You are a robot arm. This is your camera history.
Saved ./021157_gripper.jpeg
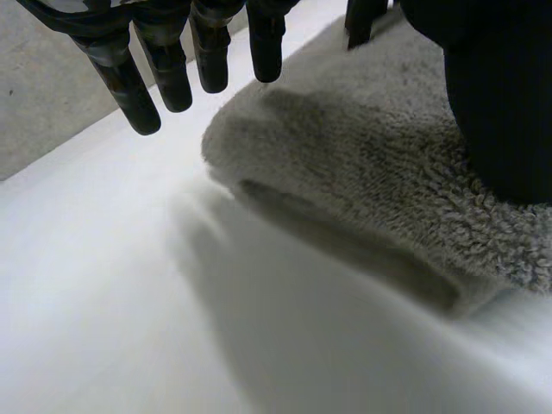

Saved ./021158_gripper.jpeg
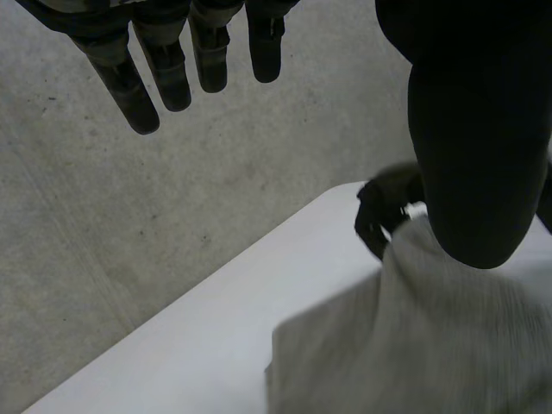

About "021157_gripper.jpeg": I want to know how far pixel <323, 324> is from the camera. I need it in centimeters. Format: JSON {"estimate_cm": 14.5}
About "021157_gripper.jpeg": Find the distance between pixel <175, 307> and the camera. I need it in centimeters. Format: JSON {"estimate_cm": 17.3}
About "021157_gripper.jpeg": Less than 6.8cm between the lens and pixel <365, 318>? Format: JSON {"estimate": false}
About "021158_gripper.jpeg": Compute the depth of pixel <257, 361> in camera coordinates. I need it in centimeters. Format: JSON {"estimate_cm": 39.3}
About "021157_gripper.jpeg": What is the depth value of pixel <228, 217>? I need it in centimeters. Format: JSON {"estimate_cm": 21.3}
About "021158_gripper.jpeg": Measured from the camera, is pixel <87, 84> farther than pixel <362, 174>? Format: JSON {"estimate": false}
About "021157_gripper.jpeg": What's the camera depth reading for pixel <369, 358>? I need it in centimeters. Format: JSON {"estimate_cm": 13.0}
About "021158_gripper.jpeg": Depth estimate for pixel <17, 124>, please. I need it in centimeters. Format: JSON {"estimate_cm": 53.7}
